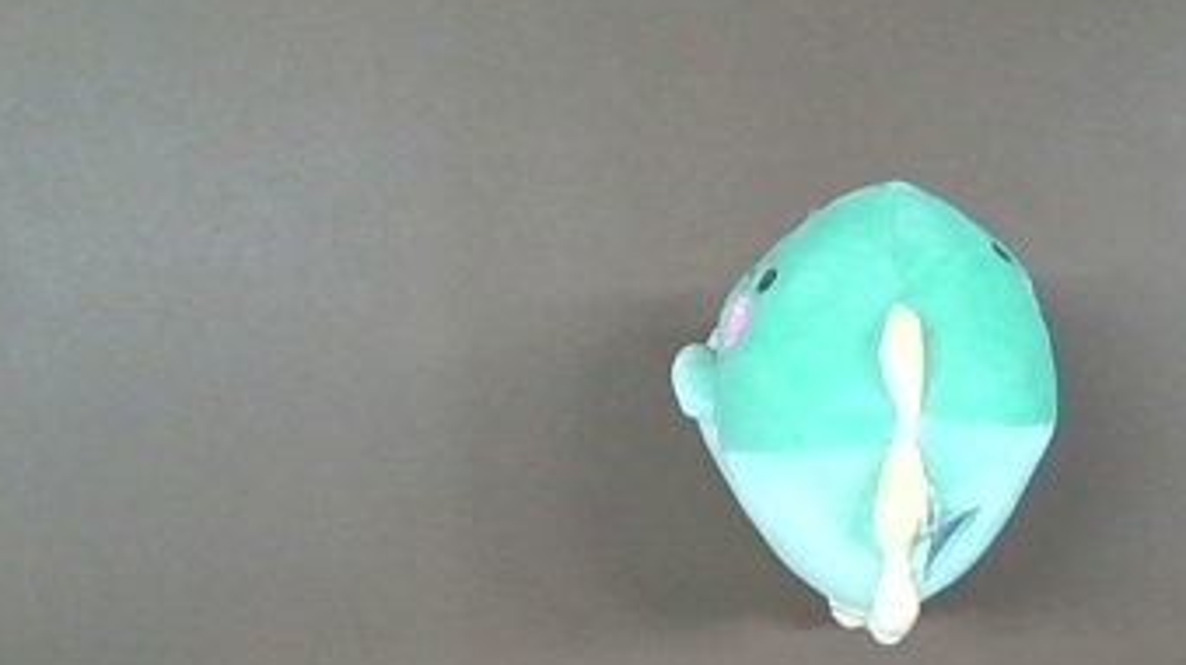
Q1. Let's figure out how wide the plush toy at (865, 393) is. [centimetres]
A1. 10.9

